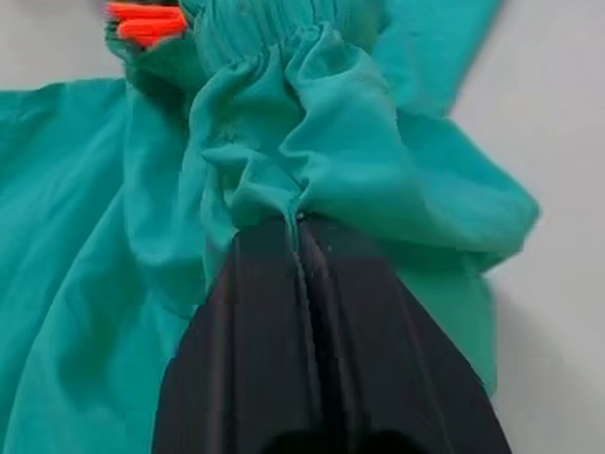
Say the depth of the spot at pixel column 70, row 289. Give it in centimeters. The depth is 20.7 centimeters.
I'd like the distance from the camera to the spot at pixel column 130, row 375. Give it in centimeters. About 20.3 centimeters.
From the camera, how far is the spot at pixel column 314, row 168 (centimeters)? Around 10.7 centimeters.
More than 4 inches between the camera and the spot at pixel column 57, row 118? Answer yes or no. yes
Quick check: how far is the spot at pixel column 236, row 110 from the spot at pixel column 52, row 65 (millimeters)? They're about 180 millimeters apart.
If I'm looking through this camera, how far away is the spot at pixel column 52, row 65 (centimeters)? Roughly 27.4 centimeters.
